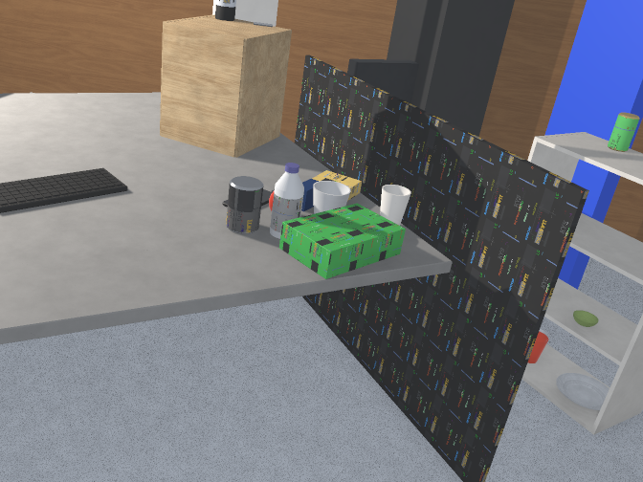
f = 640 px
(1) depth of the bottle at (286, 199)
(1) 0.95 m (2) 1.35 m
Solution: (2)
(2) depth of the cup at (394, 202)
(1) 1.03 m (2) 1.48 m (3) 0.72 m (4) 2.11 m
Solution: (2)
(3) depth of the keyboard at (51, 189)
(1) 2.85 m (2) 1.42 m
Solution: (2)
